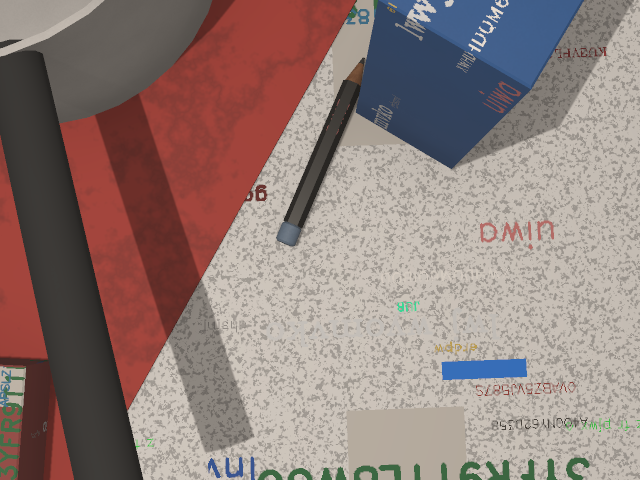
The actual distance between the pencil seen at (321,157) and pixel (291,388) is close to 12 centimetres.
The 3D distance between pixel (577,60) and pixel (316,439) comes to 24 centimetres.
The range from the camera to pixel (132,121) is 42 centimetres.
